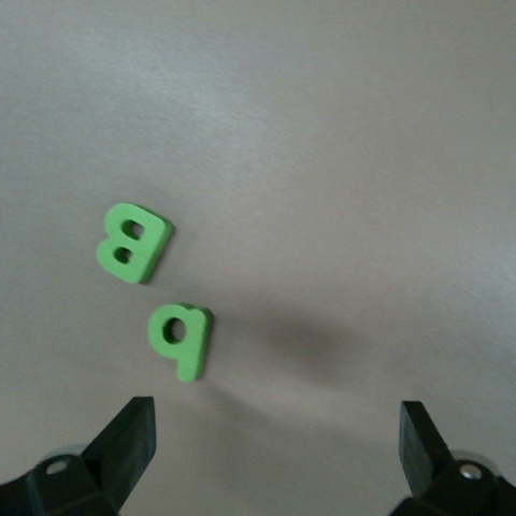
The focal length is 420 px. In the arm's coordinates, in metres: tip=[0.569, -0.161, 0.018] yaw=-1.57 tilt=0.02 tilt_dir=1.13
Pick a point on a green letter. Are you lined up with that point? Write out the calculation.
Green letter: pixel (130, 253)
Spot straight below the gripper: (282, 396)
Offset right in the picture ≈ -0.065 m
Offset up in the picture ≈ 0.067 m
Picture right, in the arm's axes = (cos(yaw), sin(yaw)) = (cos(-1.57), sin(-1.57)) = (0.001, -1.000)
Picture up, in the arm's axes = (-sin(yaw), cos(yaw)) = (1.000, 0.001)
Move = offset right × picture right + offset up × picture up = -0.065 × (0.001, -1.000) + 0.067 × (1.000, 0.001) = (0.067, 0.065) m
Target = tip + move = (0.569, -0.161) + (0.067, 0.065) = (0.636, -0.096) m
Distance to move = √(0.067² + 0.065²) = 0.093 m
Lined up (within 0.02 m)? 0.093 ≥ 0.02, so no
